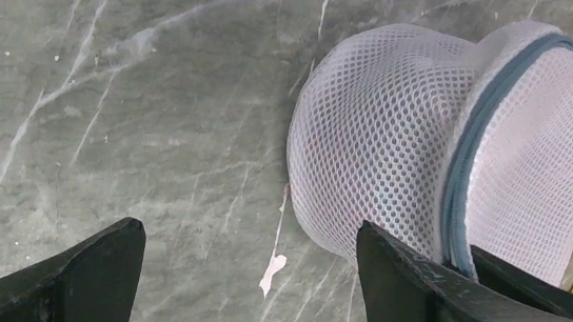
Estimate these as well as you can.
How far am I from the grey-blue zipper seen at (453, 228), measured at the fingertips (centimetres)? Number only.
9.5
